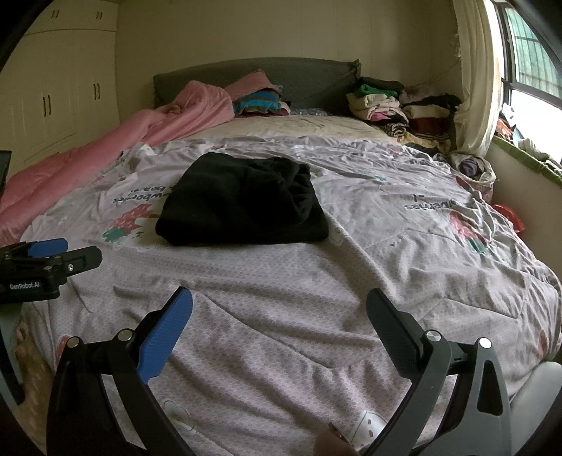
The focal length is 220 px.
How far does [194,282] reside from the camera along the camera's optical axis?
7.41 inches

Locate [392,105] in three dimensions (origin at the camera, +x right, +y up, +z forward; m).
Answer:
(0.885, 0.979, 1.306)

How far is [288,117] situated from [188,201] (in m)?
1.494

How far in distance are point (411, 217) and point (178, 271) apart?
331 millimetres

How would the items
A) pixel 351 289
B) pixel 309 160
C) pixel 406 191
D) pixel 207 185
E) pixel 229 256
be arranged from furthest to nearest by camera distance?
pixel 309 160 → pixel 406 191 → pixel 207 185 → pixel 229 256 → pixel 351 289

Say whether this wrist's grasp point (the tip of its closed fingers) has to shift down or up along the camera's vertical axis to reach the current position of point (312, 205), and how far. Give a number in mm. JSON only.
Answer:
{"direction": "up", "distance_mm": 68}

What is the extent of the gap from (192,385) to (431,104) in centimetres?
213.4

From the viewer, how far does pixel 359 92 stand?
1.440 m

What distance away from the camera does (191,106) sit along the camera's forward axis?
111.7 centimetres

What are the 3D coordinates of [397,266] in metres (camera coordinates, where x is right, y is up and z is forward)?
(0.123, -0.038, 0.200)

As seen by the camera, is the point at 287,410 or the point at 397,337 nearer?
the point at 397,337

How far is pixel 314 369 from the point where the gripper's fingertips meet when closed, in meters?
0.072

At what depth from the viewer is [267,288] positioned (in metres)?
0.184

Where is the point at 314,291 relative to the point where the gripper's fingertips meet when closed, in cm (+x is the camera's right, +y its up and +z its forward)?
(3.0, -1.8, 5.5)

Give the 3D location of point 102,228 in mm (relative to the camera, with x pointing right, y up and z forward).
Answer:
(-310, 3, 285)

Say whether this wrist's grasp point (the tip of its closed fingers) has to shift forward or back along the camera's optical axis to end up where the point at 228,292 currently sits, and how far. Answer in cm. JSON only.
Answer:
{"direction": "forward", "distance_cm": 5.4}

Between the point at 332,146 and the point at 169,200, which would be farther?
the point at 332,146

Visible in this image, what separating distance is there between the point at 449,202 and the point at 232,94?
174.4cm

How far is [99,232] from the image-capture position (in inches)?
10.79

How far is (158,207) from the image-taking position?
332 millimetres

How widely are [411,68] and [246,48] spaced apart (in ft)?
6.070

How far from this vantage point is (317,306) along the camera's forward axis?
175 mm

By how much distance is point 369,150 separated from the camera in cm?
62.8

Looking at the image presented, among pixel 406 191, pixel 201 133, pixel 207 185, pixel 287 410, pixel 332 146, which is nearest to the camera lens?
pixel 287 410

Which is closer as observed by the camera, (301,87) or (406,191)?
(406,191)

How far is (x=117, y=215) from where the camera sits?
0.319 meters

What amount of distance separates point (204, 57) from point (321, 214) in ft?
8.070
